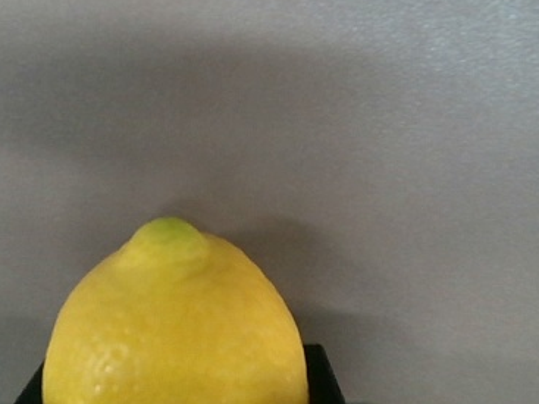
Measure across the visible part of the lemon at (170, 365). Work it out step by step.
Real size ≈ 5.5 cm
Edge pixels: (44, 365), (304, 365)
Size in pixels = 304 - 44 = 260 px
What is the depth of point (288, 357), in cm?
12.0
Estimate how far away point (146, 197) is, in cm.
16.6
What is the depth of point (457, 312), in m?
0.16
